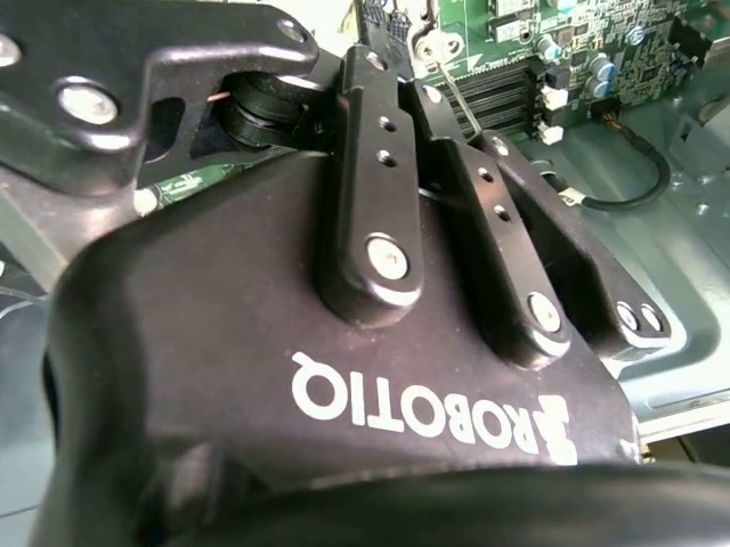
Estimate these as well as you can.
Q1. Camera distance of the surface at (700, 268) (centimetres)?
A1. 17.8cm

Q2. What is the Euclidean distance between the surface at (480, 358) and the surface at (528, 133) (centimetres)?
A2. 17.4cm

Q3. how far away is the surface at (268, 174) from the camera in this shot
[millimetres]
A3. 85mm

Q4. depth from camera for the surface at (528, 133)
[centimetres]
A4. 22.2cm

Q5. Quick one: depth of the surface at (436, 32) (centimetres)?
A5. 18.1cm

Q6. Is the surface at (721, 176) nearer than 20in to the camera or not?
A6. Yes

